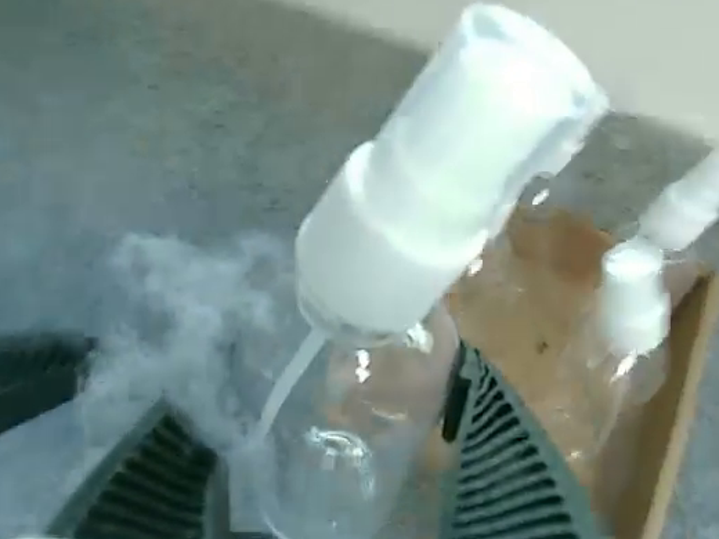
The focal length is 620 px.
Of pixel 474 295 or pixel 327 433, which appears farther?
pixel 474 295

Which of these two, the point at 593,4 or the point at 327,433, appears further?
the point at 593,4

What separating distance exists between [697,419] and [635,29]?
9.85 inches

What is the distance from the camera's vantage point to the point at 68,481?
321 millimetres

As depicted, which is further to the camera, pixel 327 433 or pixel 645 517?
pixel 645 517

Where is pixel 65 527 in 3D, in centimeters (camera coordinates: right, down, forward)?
(-3.6, 3.1, 7.7)

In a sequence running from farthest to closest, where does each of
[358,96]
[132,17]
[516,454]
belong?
[132,17] → [358,96] → [516,454]

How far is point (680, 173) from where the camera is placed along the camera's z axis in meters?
0.415

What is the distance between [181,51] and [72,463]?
337 mm

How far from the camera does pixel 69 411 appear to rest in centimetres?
34.1

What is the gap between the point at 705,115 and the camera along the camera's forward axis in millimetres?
422

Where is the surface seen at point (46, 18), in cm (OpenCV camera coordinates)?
(-27.8, -22.3, 55.1)

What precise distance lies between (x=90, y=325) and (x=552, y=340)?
10.55 inches

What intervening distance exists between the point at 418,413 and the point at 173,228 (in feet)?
1.060

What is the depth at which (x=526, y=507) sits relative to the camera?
86 mm

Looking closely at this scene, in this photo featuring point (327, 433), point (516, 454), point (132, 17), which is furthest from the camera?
point (132, 17)

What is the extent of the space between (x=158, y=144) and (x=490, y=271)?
256mm

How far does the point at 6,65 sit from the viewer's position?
1.688 feet

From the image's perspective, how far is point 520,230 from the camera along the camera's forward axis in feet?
1.194

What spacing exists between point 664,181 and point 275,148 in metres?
0.267

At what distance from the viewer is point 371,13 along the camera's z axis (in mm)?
509

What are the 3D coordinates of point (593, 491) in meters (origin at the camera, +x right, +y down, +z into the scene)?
(0.114, 0.108, 0.306)

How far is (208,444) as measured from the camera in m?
0.102
